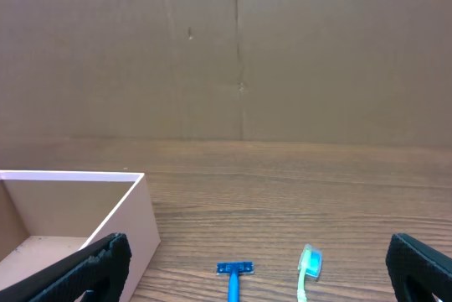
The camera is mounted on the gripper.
In the left-right direction, the box located at <57, 209> is displaced from the claw by 10 in left.
The forward distance from the fingertips along the gripper's pointing direction to the box located at <57, 209> is 8 in.
